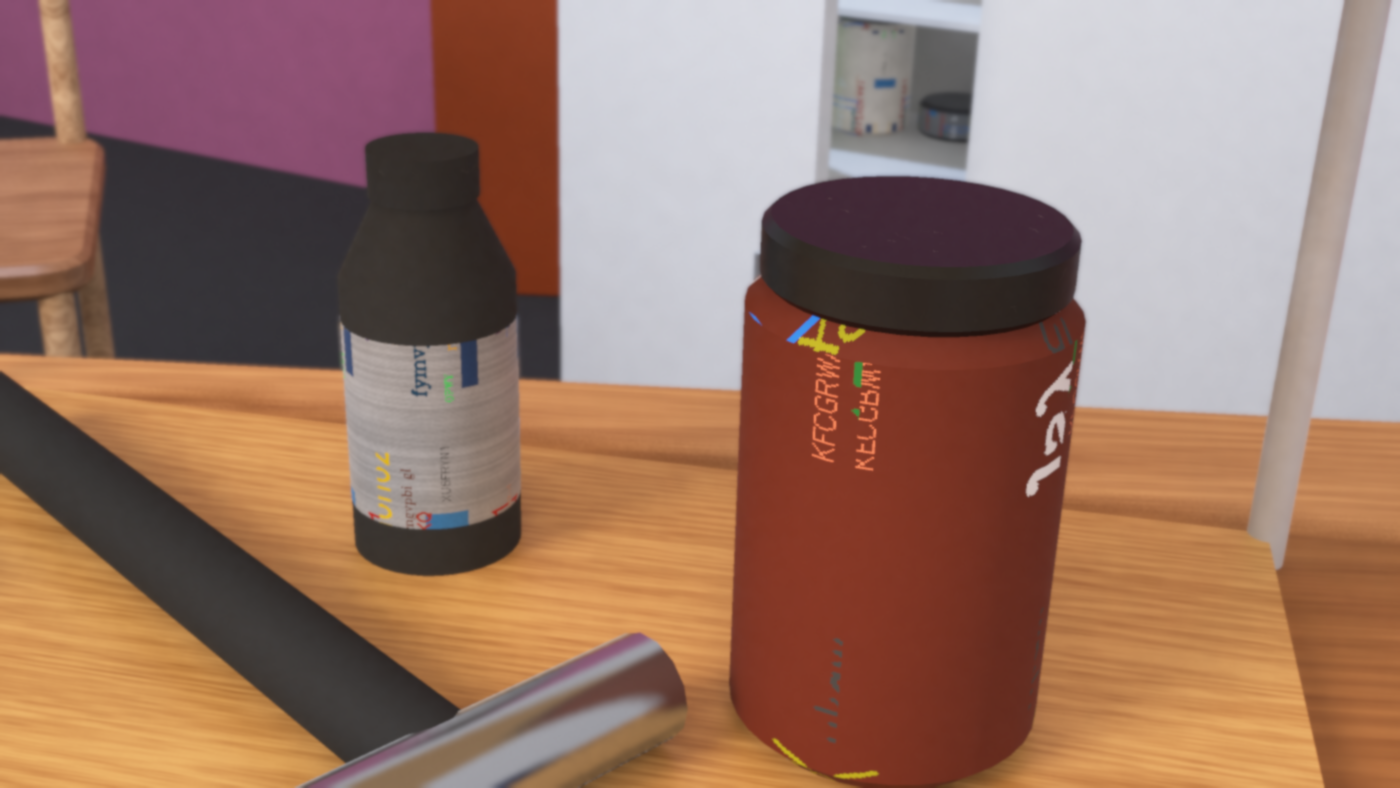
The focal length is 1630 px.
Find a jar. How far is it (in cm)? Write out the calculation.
Position in the image: (901, 474)
Edges: (737, 475), (1064, 488)
Size in the image = √((1064 − 737)² + (488 − 475)²) = 327 px
True size ≈ 7.2 cm
Distance from the camera = focal length × true size ÷ size in the image = 1630 × 7.2 ÷ 327 = 35.9 cm
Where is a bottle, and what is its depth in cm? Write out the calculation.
Position in the image: (430, 364)
Edges: (423, 132), (434, 575)
Size in the image = √((434 − 423)² + (575 − 132)²) = 443 px
True size ≈ 12.2 cm
Distance from the camera = focal length × true size ÷ size in the image = 1630 × 12.2 ÷ 443 = 44.9 cm
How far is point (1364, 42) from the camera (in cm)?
42.9
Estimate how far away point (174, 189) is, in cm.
308.1
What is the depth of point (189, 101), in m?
3.270
